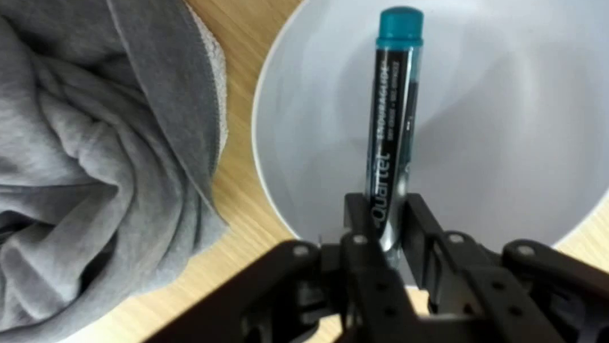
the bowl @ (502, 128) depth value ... 9.5 in
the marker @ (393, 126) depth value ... 5.7 in
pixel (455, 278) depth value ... 4.1 in
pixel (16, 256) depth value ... 8.5 in
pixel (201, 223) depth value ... 9.6 in
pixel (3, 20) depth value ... 8.1 in
